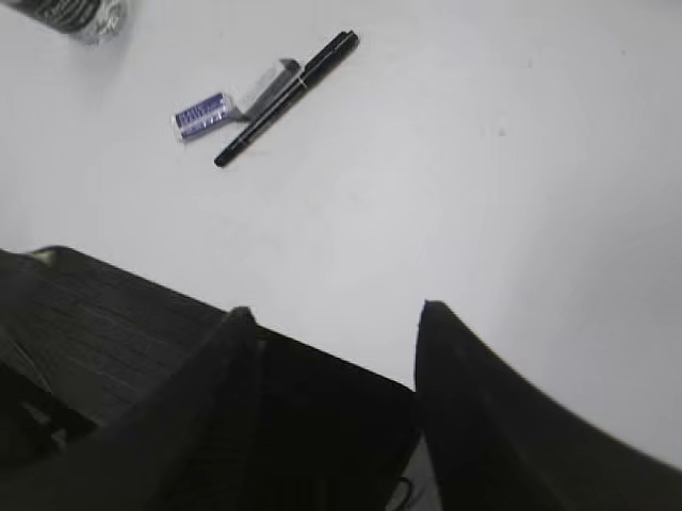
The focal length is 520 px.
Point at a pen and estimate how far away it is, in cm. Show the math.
Position in the image: (344, 43)
Edge pixels: (216, 165), (354, 33)
Size in the image = √((354 − 216)² + (165 − 33)²) = 191 px
Actual size ≈ 13.7 cm
Depth = focal length × actual size ÷ size in the image = 520 × 13.7 ÷ 191 = 37.3 cm
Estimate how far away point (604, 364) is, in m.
0.32
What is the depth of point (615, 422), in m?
0.32
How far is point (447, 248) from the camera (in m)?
0.35
